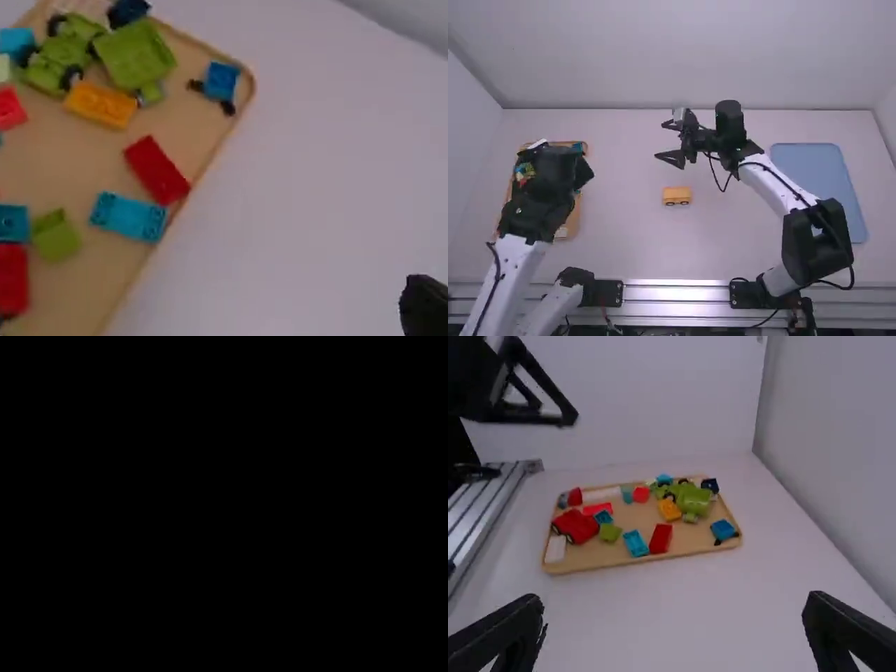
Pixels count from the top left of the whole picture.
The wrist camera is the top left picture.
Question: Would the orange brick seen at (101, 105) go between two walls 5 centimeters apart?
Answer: Yep

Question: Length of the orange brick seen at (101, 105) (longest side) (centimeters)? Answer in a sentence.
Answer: The length of the orange brick seen at (101, 105) is about 6.7 centimeters.

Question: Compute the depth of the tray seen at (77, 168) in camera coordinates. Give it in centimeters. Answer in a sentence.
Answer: From the lens, the tray seen at (77, 168) is about 40.5 centimeters away.

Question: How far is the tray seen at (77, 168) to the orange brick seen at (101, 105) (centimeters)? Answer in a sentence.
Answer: A straight line from the tray seen at (77, 168) to the orange brick seen at (101, 105) would be 6.6 centimeters long.

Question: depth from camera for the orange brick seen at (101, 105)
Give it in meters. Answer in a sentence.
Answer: Seen from the camera, the orange brick seen at (101, 105) lies at a depth of 0.415 meters.

